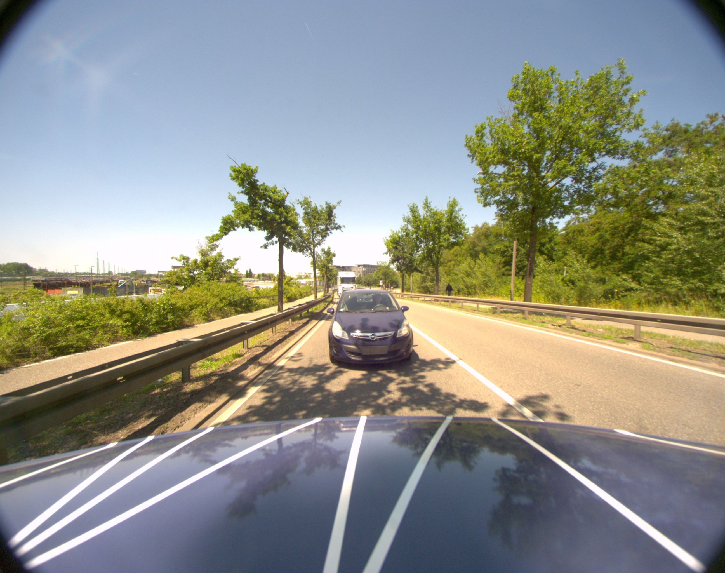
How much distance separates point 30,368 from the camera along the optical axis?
4765 millimetres

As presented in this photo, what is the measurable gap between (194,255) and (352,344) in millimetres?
15875

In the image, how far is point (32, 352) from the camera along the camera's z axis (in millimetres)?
4994

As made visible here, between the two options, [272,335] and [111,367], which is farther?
[272,335]

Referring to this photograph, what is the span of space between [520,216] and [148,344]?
531 inches

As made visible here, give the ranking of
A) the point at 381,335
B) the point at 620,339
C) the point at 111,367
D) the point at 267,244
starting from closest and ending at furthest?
1. the point at 381,335
2. the point at 111,367
3. the point at 620,339
4. the point at 267,244

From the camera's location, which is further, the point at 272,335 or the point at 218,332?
the point at 218,332

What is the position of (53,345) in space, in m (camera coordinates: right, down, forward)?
(-6.67, 1.22, 5.47)

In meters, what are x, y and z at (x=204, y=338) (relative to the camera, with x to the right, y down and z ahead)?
(-5.04, 1.54, 8.04)

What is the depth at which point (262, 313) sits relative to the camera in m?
15.1

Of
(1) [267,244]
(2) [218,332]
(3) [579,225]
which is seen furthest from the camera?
(3) [579,225]

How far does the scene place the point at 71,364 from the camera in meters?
5.21

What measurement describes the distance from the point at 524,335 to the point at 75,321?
12.1 metres

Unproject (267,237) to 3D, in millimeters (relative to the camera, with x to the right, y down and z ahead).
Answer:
(-4815, -2560, 12698)

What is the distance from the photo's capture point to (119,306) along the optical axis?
7090 mm

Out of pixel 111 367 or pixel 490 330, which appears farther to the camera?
pixel 490 330

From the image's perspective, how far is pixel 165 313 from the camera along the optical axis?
8.31m

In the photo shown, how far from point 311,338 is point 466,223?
56.4ft

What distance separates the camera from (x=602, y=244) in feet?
69.5

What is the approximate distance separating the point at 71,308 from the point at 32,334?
1762 millimetres

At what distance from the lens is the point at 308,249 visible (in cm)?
2224

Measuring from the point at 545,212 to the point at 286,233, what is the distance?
10426 millimetres

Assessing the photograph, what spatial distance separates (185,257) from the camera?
51.6 feet
